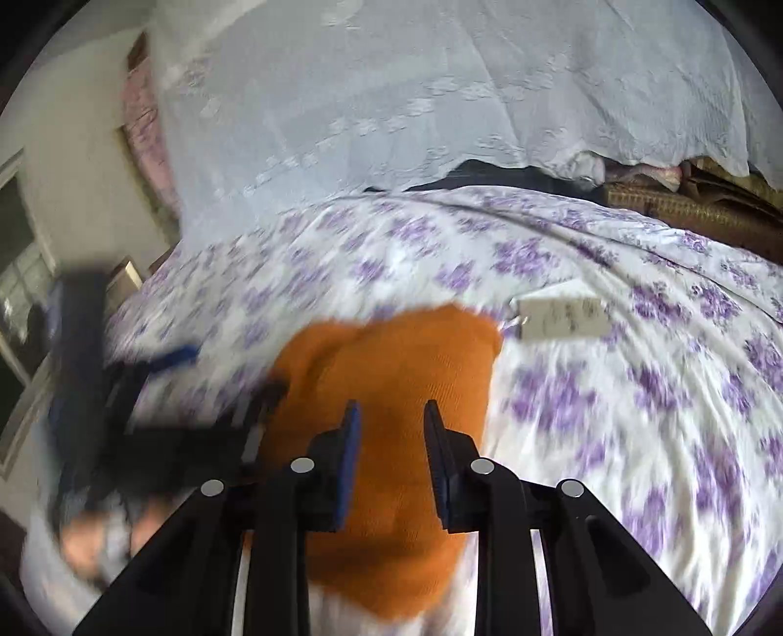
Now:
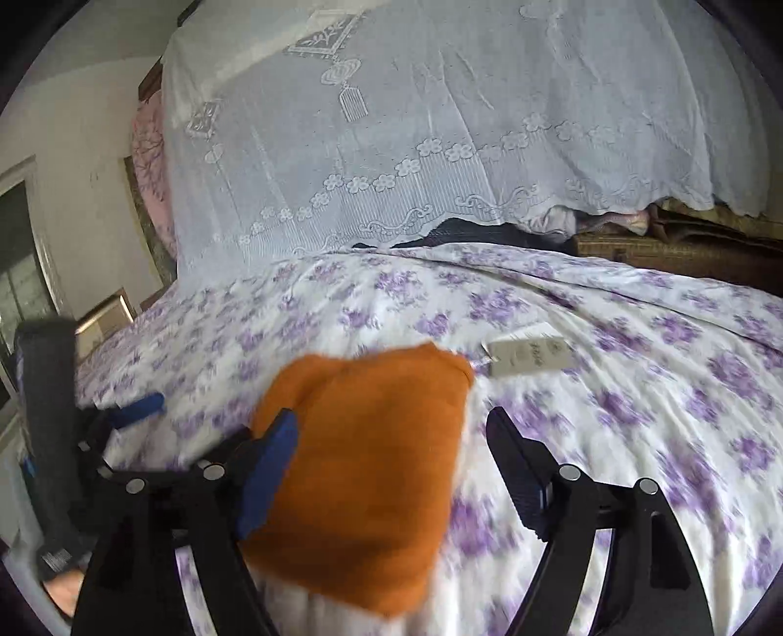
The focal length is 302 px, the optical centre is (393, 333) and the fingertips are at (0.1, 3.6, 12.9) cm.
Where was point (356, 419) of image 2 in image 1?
[372, 392]
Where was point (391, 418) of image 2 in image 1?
[410, 391]
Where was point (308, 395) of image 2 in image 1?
[319, 363]
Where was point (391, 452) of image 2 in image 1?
[410, 431]
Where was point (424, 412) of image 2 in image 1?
[451, 386]
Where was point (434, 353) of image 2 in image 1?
[457, 314]
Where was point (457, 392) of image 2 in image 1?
[483, 361]
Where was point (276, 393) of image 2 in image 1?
[285, 363]
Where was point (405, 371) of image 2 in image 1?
[426, 336]
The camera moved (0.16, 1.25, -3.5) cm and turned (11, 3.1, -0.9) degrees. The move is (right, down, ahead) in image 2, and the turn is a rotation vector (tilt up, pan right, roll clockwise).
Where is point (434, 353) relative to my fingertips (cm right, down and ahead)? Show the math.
Match in image 1: (457, 314)
Lens distortion: small
Corrected for the turn = (457, 314) rotated by (-11, -3.1, 0.9) degrees = (440, 373)
Shift in y = 373 − 353 = 20 px
Pixels from centre = 373 − 333 = 40 px
Depth = (focal length × move down − pixels from centre × move ahead) ÷ shift = (302 × 1.25 − 40 × (-3.5)) ÷ 20 = (377.5 − (-140)) ÷ 20 = 517.5 ÷ 20 = 25.9 cm
Right of the camera = (x − centre x) × depth ÷ focal length = (434 − 393) × 25.9 ÷ 302 = 3.5 cm
Down from the camera = (y − centre y) × depth ÷ focal length = (353 − 333) × 25.9 ÷ 302 = 1.7 cm
Offset = (right, down, depth) − fingertips = (3.5, 1.7, 25.9) − (0.1, 3.6, 12.9) = (3.4, -1.9, 13.0) cm
Between the fingers? no
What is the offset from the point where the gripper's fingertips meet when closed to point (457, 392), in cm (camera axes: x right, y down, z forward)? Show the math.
Match in image 1: (483, 361)
Lens distortion: small
Corrected for the turn = (483, 361) rotated by (-11, -3.1, 0.9) degrees = (468, 422)
Shift in y = 422 − 392 = 30 px
Pixels from centre = 422 − 333 = 89 px
Depth = (focal length × move down − pixels from centre × move ahead) ÷ shift = (302 × 1.25 − 89 × (-3.5)) ÷ 30 = (377.5 − (-311.5)) ÷ 30 = 689 ÷ 30 = 23.0 cm
Right of the camera ≈ 5.0 cm
Down from the camera ≈ 4.7 cm
Offset = (right, down, depth) − fingertips = (5.0, 4.7, 23.0) − (0.1, 3.6, 12.9) = (4.9, 1.1, 10.1) cm
Between the fingers? no
